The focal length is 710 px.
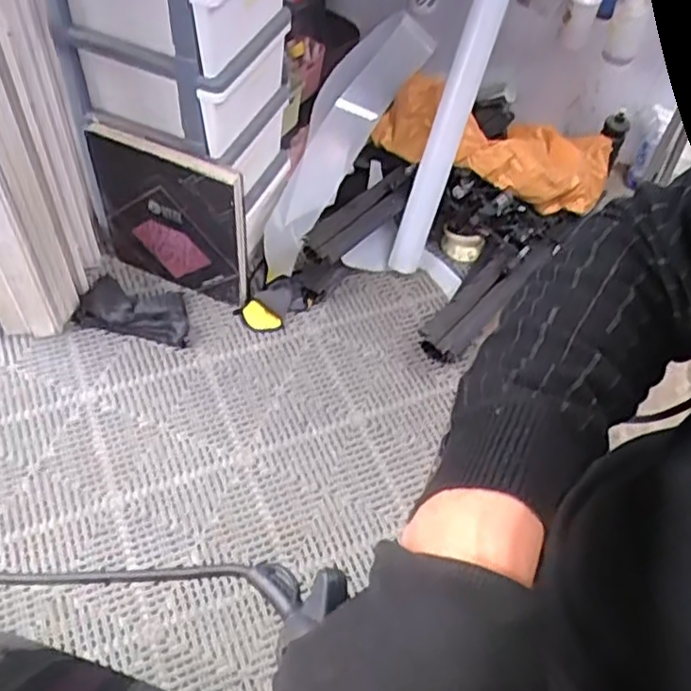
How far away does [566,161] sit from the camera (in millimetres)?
1691

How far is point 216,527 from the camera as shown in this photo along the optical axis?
1.490 m

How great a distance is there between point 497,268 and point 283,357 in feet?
1.831

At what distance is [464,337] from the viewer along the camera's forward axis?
158.3 centimetres

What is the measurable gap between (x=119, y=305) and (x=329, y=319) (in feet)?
1.726

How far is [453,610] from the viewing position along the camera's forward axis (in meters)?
0.254

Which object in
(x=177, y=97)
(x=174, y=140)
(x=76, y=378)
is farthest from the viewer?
(x=76, y=378)

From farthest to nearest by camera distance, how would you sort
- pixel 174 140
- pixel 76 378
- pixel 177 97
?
pixel 76 378
pixel 174 140
pixel 177 97

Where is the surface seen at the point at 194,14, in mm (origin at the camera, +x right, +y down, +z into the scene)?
(-249, -546, 1166)

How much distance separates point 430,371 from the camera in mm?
1678

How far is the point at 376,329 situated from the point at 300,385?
0.780ft

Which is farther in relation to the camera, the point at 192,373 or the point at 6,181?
the point at 192,373

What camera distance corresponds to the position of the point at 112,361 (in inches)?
67.97

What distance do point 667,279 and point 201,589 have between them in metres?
1.240

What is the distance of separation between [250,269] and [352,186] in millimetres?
336

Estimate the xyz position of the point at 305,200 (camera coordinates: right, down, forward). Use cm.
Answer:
(-9.9, -35.7, 174.0)

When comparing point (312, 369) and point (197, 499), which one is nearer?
point (197, 499)

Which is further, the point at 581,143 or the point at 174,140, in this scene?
the point at 581,143

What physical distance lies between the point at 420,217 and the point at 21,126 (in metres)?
0.916

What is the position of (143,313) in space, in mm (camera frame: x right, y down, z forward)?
(-506, -79, 1772)

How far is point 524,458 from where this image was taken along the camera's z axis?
0.953ft

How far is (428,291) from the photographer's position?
1.793m

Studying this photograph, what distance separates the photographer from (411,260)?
1.750 m
